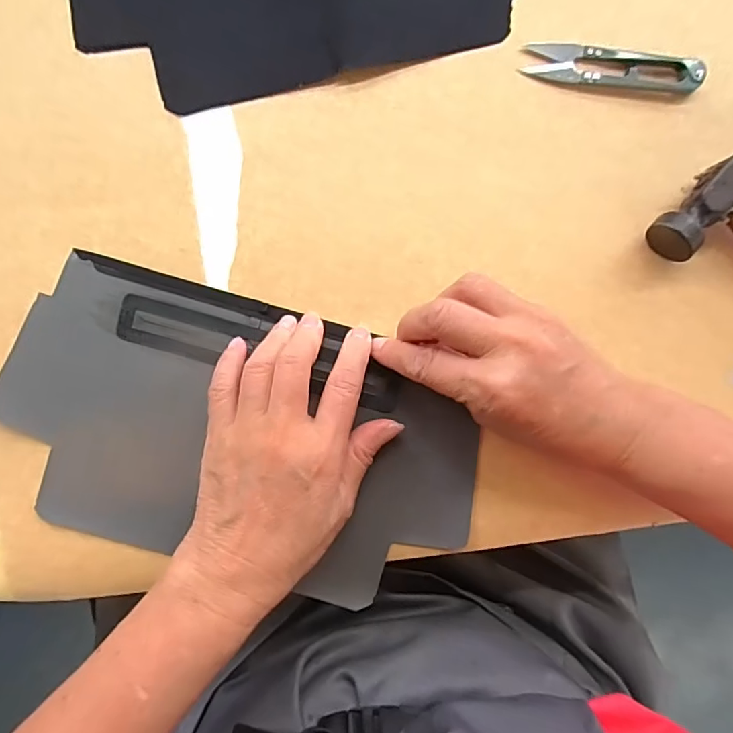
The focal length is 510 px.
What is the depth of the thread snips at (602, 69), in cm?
30.3
